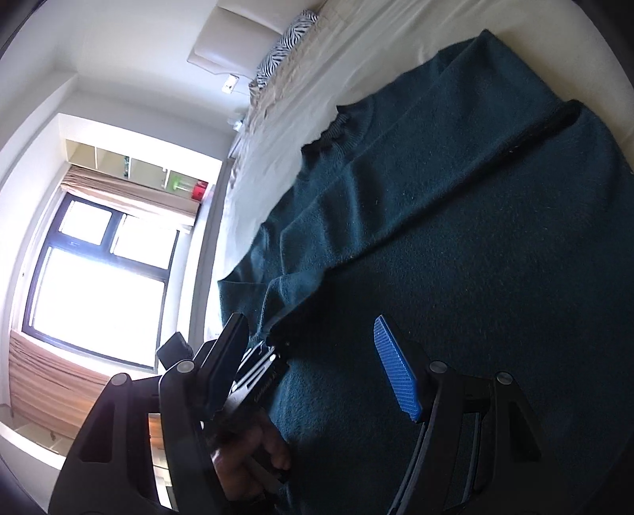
Of the two, the surface at <375, 257> and the surface at <513, 269>, the farther is the surface at <375, 257>.
Measured from the camera, the surface at <144, 173> is 219.1 centimeters away.
Looking through the camera, the surface at <380, 82> is about 27.5 centimeters away.
The camera is separated from the surface at <159, 197> by 235.4 centimeters.
The actual distance between the surface at <375, 257> and the surface at <144, 173> is close to 290.8 centimeters.
